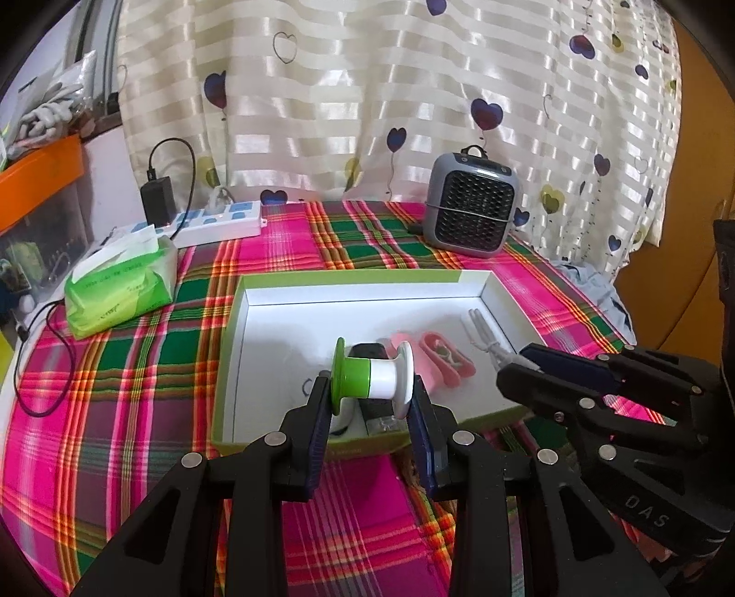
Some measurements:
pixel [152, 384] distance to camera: 0.168 m
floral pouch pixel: not in view
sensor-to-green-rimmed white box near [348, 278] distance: 0.242 m
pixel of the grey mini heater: [473, 211]
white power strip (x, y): [215, 223]
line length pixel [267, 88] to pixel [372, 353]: 0.377 m
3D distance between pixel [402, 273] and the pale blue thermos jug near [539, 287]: can't see any pale blue thermos jug
